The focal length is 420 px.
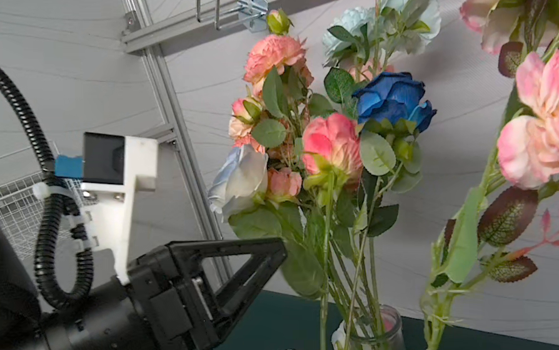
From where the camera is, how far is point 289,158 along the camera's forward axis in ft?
1.518

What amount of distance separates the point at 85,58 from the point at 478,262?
90.4cm

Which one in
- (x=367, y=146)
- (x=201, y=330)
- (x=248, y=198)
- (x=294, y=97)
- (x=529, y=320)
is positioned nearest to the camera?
(x=201, y=330)

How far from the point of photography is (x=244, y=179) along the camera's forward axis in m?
0.419

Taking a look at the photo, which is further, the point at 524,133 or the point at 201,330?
the point at 201,330

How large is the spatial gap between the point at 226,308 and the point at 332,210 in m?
0.167

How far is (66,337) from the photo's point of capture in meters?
0.259

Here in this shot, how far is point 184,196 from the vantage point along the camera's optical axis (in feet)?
3.421

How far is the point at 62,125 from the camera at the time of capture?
2.881 feet

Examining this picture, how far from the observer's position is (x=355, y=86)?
0.475 metres

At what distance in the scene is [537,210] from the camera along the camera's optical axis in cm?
22.4

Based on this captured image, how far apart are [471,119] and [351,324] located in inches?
13.64

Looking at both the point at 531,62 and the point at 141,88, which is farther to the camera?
the point at 141,88

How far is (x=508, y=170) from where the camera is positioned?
0.649 ft

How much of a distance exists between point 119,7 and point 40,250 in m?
0.858

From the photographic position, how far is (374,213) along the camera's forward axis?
1.301 feet

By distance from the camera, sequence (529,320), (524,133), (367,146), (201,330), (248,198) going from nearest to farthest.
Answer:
1. (524,133)
2. (201,330)
3. (367,146)
4. (248,198)
5. (529,320)

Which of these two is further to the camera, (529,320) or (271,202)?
(529,320)

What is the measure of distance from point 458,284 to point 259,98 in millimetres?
317

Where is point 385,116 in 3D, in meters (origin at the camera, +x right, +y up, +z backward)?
(0.093, 0.044, -0.374)

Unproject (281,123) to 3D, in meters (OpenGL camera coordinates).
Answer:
(0.004, 0.050, -0.478)

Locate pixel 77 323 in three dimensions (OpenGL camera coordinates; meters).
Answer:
(-0.129, -0.090, -0.264)

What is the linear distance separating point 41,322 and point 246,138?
26.5cm
